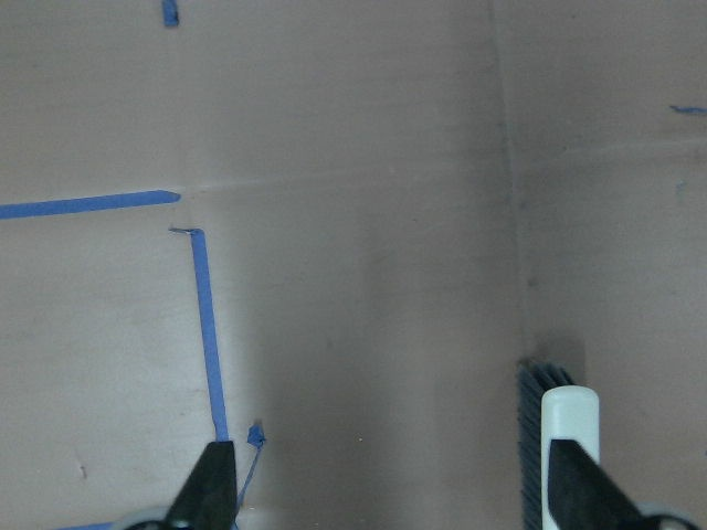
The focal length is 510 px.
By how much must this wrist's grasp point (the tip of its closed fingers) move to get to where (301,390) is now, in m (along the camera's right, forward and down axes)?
(-0.054, 0.224, 0.035)

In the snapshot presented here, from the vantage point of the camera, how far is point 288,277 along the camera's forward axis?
0.381 meters

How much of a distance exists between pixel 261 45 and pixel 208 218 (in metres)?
0.132

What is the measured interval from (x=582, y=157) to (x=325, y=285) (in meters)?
0.220

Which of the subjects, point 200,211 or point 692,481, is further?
point 692,481

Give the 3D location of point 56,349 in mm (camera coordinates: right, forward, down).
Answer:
(-218, 371, 60)

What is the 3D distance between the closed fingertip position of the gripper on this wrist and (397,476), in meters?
0.253

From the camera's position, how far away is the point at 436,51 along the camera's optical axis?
0.382 m

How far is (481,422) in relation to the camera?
0.394 meters

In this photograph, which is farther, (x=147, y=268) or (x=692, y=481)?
(x=692, y=481)

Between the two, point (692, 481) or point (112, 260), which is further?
point (692, 481)

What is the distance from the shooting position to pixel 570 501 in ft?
0.426

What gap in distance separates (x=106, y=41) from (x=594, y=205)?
382 millimetres

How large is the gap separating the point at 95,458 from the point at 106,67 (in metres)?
0.285

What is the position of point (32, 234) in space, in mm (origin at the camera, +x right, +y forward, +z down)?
(-233, 368, -23)

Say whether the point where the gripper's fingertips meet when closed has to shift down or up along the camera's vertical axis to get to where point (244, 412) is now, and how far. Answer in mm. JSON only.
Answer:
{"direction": "down", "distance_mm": 51}

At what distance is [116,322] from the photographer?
37.4 cm

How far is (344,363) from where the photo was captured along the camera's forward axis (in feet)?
1.265

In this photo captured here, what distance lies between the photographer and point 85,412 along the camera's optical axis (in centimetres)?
37.4

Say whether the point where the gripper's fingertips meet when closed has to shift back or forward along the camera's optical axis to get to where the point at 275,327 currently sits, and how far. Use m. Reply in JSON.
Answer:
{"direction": "forward", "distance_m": 0.221}

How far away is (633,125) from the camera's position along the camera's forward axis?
395 millimetres

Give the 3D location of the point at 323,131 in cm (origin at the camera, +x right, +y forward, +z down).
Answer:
(-2.5, 37.9, -10.0)

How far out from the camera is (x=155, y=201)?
373 millimetres

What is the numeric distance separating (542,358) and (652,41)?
0.259 metres

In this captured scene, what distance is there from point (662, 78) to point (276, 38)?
297 millimetres
